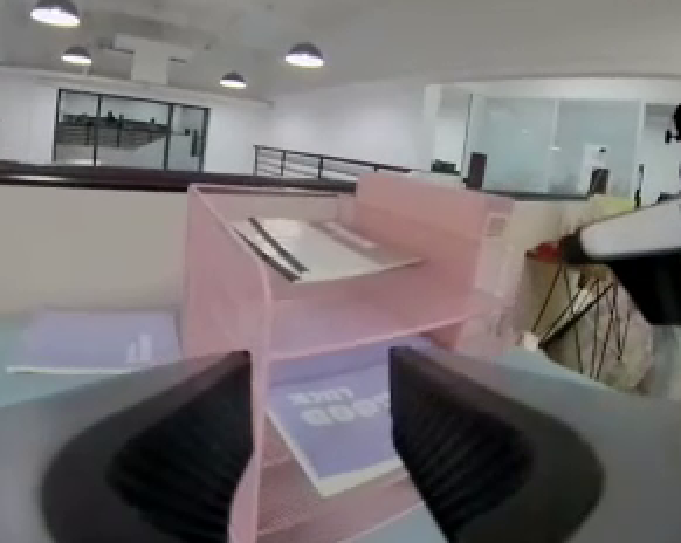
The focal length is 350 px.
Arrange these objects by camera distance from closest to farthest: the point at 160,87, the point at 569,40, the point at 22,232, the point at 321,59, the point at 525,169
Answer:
1. the point at 22,232
2. the point at 569,40
3. the point at 321,59
4. the point at 525,169
5. the point at 160,87

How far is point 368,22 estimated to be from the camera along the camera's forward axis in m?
4.123

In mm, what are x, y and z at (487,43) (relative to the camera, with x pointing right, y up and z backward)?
(1675, 2415, -3155)

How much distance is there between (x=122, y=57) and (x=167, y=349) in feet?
22.398

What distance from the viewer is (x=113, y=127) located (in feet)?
17.594

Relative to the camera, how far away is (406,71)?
3.959m

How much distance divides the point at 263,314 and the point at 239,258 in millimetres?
52

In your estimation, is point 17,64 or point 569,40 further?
point 17,64

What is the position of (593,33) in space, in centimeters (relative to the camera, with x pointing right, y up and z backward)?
(246.4, 208.6, -241.8)

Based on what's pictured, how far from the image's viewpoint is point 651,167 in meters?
3.660

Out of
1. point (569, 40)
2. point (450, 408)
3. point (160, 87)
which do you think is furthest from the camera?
point (160, 87)

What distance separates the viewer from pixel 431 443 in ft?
0.283

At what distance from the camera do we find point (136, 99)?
17.575 feet

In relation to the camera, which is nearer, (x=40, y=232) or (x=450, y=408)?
(x=450, y=408)

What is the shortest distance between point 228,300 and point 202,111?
6956 mm

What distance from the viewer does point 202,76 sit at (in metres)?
5.648

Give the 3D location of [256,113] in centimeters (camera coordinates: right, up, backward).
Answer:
(-166.3, 305.3, -625.3)

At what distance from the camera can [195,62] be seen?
5.474m

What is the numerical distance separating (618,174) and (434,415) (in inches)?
210.81

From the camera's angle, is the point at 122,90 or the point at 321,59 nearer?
the point at 321,59

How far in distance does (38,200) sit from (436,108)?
187.79 inches

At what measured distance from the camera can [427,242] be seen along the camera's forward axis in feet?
1.337

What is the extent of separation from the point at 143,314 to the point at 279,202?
343 mm
